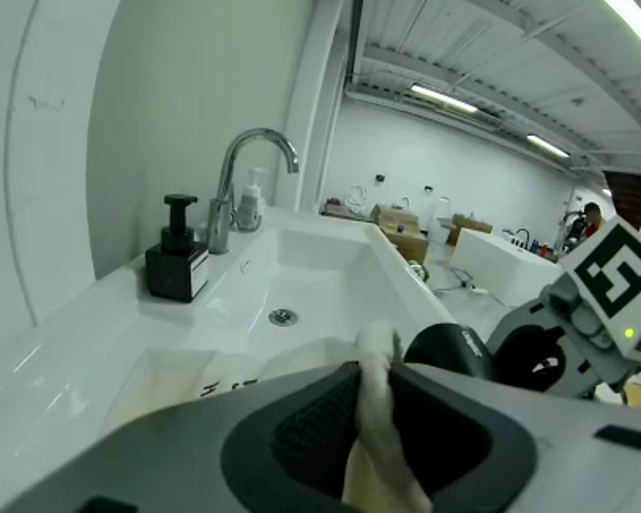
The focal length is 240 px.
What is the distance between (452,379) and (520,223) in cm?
616.6

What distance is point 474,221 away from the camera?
4.130 metres

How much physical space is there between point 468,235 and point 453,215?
1563 mm

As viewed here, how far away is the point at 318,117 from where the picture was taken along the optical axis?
2.525m

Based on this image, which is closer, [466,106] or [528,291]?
[528,291]

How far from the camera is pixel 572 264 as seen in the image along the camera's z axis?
12.0 cm

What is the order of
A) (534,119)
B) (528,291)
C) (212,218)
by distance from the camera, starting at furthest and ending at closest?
(534,119) > (528,291) > (212,218)

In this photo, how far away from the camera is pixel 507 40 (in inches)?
59.80

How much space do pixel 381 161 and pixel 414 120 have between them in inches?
43.30

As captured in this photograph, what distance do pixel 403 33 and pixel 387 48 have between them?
49.8 cm

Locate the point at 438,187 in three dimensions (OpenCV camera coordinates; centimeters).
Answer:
(239.2, -145.6, 438.6)

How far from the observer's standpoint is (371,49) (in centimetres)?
274.0

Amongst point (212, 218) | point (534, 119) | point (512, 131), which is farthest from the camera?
point (512, 131)

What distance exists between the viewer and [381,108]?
411.6cm

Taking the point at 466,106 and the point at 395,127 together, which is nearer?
the point at 466,106

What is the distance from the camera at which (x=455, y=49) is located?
2146 millimetres

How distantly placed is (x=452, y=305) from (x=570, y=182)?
5390 mm

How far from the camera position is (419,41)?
2284 millimetres

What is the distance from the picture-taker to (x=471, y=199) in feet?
14.183

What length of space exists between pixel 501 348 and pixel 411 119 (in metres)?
5.088

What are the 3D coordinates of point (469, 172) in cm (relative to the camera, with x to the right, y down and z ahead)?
(307.0, -178.3, 417.0)

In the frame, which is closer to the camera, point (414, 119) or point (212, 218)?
point (212, 218)

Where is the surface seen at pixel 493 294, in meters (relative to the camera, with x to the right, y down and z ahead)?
(2.081, 0.493, 2.404)
